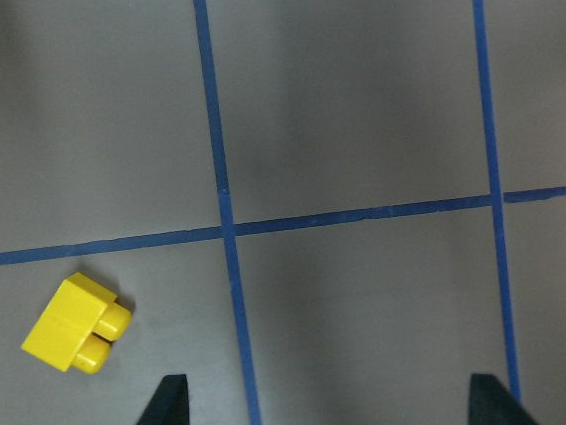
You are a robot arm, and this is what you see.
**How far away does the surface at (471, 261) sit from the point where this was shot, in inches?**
16.2

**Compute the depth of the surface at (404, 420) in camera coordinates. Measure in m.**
0.414

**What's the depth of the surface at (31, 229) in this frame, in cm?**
38.0

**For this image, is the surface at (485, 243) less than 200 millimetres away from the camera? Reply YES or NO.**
NO

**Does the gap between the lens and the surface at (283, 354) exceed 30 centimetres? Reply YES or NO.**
YES

